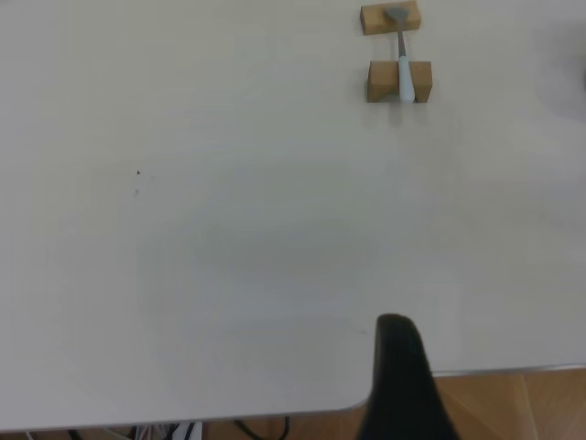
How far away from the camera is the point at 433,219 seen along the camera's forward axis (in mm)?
522

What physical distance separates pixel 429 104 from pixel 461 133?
1.83 inches

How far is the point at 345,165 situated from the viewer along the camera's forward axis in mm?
552

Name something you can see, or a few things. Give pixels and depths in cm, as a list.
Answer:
- blue spoon [402, 64]: 55.5 cm

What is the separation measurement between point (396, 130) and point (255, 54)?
0.595ft

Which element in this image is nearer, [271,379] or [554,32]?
[271,379]

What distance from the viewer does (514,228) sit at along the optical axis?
1.690ft

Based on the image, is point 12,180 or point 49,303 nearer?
point 49,303

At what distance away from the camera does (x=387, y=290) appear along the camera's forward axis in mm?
492

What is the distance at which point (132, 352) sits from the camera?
1.558 ft

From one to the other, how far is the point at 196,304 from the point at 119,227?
0.110 metres

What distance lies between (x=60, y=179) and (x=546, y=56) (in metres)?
0.518

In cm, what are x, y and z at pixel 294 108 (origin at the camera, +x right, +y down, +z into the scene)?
(-0.5, -12.3, 58.5)

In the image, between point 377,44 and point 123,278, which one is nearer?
point 123,278

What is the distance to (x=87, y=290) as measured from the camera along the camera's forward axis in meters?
0.501

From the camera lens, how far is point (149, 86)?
60.3 centimetres

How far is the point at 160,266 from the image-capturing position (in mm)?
509

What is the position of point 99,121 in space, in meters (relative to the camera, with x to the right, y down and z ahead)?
(-0.206, -0.109, 0.584)
